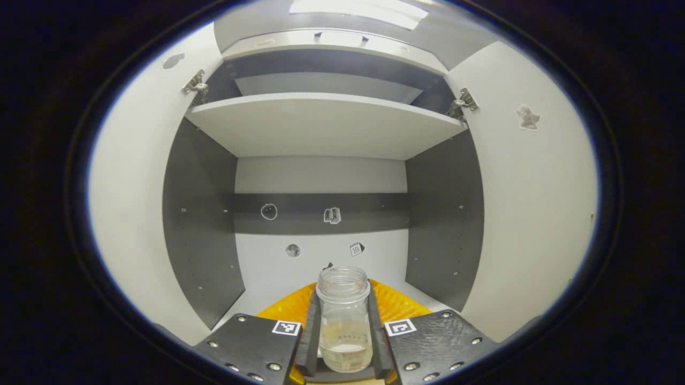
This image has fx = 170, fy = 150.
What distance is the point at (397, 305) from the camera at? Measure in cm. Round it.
9
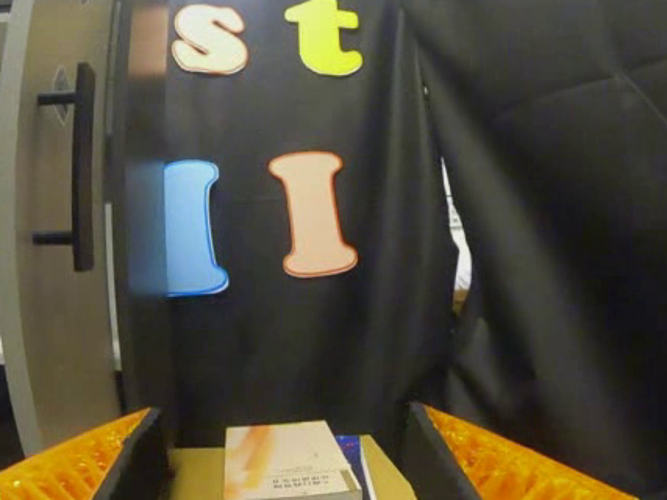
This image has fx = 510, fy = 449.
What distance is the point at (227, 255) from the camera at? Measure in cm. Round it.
105
